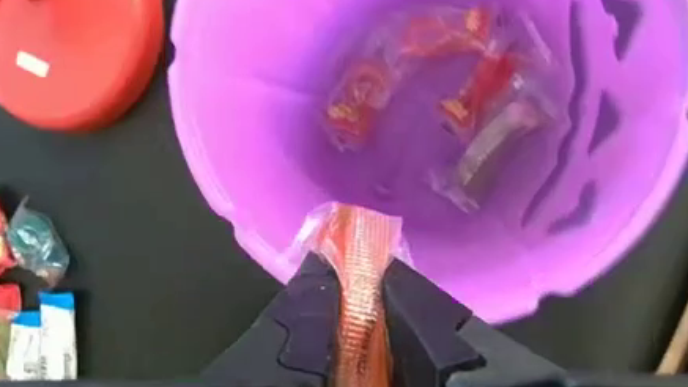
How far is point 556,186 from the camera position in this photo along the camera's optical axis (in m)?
0.244

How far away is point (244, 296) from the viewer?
0.342 m

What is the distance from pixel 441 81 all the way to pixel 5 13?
0.294m

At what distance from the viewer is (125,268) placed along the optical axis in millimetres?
360

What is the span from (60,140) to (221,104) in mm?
214

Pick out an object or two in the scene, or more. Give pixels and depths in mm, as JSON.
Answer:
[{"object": "red sweet", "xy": [362, 266], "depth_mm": 95}]

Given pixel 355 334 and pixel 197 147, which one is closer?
pixel 355 334

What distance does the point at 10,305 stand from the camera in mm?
374

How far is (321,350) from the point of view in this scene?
0.064 metres

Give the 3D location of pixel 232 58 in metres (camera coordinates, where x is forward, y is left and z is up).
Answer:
(0.224, 0.050, 0.060)

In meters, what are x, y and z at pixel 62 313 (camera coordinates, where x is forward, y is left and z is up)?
(0.360, 0.206, -0.088)

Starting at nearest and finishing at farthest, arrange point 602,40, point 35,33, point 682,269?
point 602,40 → point 682,269 → point 35,33

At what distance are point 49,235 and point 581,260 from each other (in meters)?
0.351

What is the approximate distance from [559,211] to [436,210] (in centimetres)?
8.2

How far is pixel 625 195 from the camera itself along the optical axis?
0.176m

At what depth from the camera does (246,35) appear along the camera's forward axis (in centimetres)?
23.1

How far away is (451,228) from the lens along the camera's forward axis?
0.278m

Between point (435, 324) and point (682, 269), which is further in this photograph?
point (682, 269)
